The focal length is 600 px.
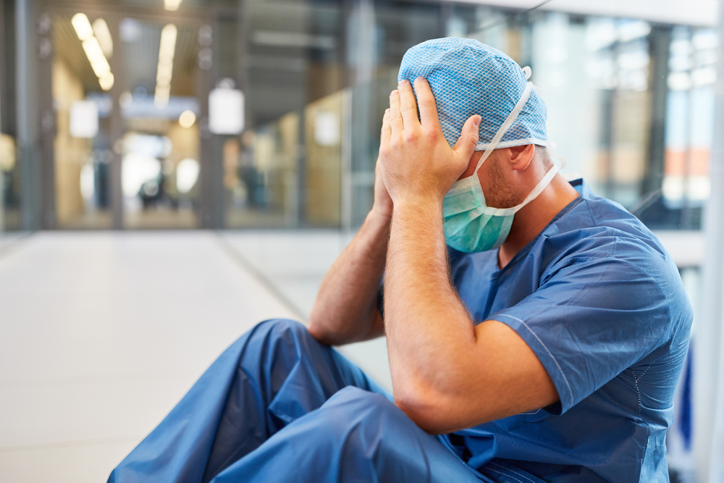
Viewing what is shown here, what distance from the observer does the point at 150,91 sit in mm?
9414

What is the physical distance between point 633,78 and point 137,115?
29.6 ft

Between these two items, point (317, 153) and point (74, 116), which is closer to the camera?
point (317, 153)

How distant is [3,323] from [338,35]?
2352 mm

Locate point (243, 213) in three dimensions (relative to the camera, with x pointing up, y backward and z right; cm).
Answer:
(29, -630, -124)

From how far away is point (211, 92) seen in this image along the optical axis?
9164 mm

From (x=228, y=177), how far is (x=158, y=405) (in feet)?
23.0

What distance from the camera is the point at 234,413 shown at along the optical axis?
1155 millimetres

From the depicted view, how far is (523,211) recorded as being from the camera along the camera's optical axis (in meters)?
1.08

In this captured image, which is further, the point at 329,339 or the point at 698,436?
the point at 329,339

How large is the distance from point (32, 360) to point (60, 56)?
7.34 metres

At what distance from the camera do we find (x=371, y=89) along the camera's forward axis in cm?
245

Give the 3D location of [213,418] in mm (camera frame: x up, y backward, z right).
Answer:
(-321, -1093, -269)

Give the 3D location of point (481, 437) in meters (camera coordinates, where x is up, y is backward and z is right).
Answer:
(-0.34, -1.06, 0.21)

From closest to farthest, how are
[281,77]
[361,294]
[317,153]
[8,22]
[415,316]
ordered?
[415,316] → [361,294] → [317,153] → [281,77] → [8,22]

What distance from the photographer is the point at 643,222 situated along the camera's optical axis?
122 cm

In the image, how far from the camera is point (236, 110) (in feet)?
27.8

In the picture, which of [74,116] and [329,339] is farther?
[74,116]

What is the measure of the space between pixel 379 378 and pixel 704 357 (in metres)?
1.39

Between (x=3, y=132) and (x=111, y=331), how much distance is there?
12.9 ft

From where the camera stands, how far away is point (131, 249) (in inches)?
266

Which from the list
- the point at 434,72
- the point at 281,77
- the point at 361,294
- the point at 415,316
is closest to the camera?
the point at 415,316

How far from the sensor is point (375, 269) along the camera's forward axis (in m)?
1.32
